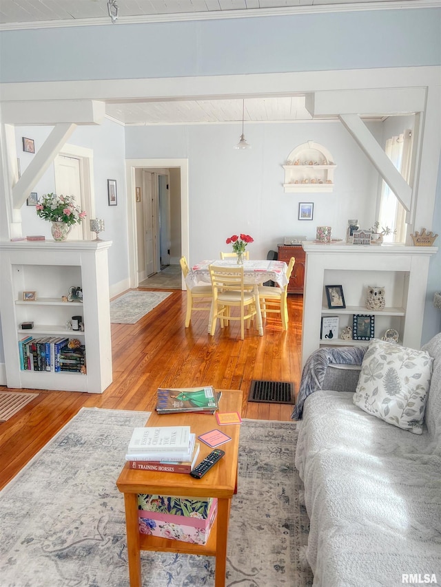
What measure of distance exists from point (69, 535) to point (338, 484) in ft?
4.14

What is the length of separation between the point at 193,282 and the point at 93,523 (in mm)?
3309

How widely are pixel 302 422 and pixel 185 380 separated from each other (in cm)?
150

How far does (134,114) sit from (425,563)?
6.43 m

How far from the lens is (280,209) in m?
7.16

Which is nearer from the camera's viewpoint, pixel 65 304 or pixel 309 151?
pixel 65 304

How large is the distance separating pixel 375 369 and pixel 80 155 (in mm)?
4804

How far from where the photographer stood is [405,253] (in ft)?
9.84

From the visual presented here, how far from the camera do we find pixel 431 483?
173 cm

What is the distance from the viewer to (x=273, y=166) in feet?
23.1

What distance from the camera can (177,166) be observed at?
282 inches

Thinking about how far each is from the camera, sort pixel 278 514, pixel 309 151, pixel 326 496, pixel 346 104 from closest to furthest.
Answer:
pixel 326 496
pixel 278 514
pixel 346 104
pixel 309 151

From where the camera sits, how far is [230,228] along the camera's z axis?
24.0 ft

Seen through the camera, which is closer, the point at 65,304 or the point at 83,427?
the point at 83,427

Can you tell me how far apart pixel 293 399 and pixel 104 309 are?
1.68 metres

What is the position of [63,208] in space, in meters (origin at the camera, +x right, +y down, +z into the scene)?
(-1.22, -0.66, 3.37)

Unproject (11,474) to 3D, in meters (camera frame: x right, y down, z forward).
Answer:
(-1.19, 1.03, 2.47)

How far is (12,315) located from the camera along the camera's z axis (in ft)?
11.6

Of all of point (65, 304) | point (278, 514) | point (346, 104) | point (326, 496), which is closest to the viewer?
point (326, 496)

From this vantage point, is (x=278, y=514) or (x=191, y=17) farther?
(x=191, y=17)

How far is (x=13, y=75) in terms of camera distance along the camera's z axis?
3.28 metres

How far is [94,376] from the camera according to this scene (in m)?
3.53

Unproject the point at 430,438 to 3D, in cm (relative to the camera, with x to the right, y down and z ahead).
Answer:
(100, 69, 206)
